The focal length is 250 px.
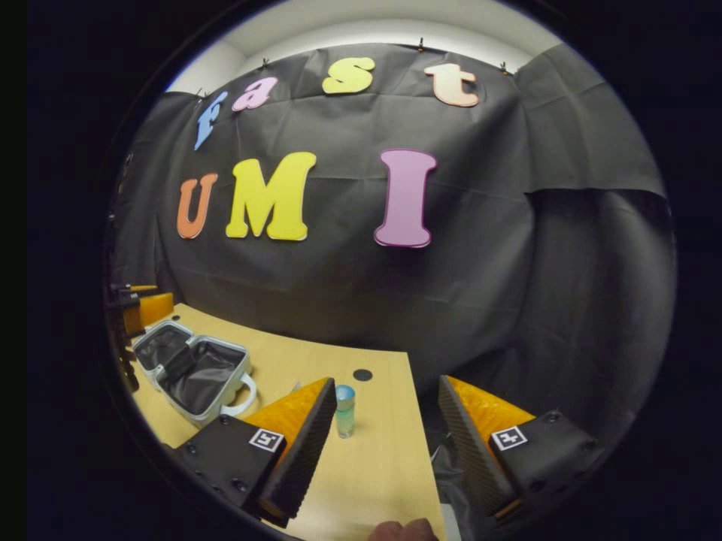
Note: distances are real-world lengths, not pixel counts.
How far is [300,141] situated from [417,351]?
88.2 cm

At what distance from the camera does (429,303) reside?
2.414ft

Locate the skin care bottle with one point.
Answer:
(344, 410)

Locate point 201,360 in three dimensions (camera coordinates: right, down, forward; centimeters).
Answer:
(-45.6, 26.4, 53.7)

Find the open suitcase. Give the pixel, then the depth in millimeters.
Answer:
[197, 372], 490 millimeters

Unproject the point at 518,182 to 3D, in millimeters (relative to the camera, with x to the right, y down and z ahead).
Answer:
(486, -334, 626)

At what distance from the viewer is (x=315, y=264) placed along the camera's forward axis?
2.462ft

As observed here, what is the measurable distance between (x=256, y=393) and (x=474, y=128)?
1.056m

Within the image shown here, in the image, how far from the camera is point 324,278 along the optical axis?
2.479 feet

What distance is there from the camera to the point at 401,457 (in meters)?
0.350

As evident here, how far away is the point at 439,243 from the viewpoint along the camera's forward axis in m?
0.695

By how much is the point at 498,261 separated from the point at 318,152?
675mm

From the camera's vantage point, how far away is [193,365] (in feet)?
1.677

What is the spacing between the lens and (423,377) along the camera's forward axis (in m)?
0.801

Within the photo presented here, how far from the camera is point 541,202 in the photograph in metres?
0.619

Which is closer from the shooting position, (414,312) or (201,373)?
(201,373)

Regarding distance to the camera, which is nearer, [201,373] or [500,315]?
[201,373]

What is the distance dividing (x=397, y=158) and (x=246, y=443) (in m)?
0.752
